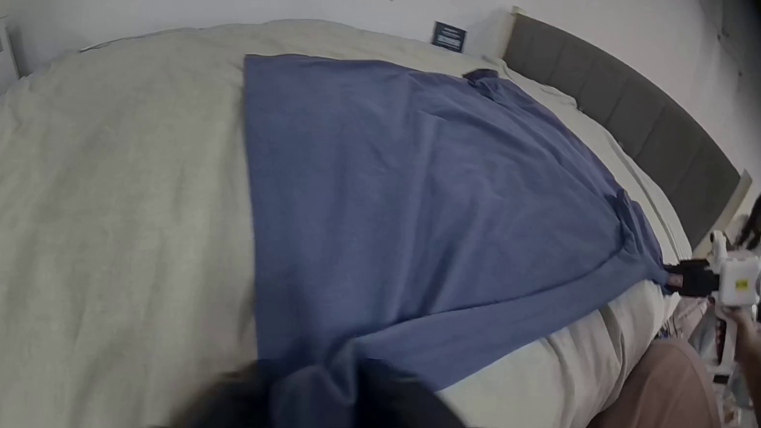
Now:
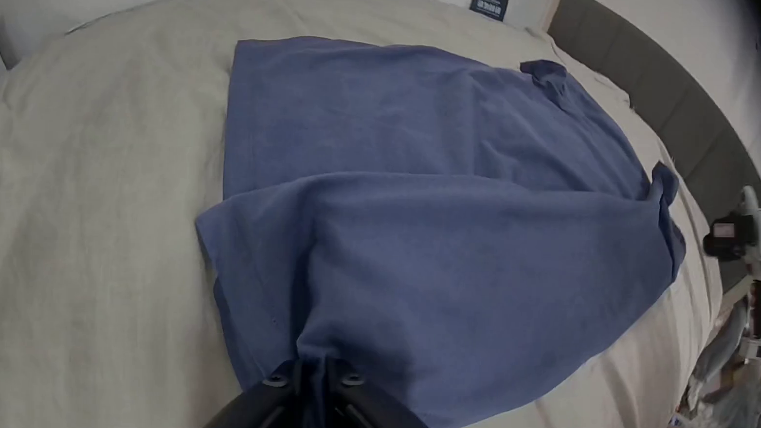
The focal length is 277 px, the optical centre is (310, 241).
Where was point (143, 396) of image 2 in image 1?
[187, 204]
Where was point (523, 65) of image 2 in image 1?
[465, 74]
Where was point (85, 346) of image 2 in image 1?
[141, 187]
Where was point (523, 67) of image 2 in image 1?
[465, 75]
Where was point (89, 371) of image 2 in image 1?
[142, 199]
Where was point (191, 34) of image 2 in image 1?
[206, 51]
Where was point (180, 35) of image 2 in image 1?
[197, 52]
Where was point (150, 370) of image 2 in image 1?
[195, 190]
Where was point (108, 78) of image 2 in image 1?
[143, 73]
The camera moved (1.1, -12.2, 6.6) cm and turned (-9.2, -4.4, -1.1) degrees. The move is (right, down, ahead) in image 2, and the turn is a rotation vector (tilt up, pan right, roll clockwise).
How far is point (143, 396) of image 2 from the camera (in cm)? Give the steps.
Match in image 1: (187, 204)
Lens distortion: too large to triangulate
Estimated depth ~ 9.9 cm
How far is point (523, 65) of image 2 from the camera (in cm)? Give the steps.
Match in image 1: (465, 74)
Lens distortion: too large to triangulate
Estimated depth ~ 31.3 cm
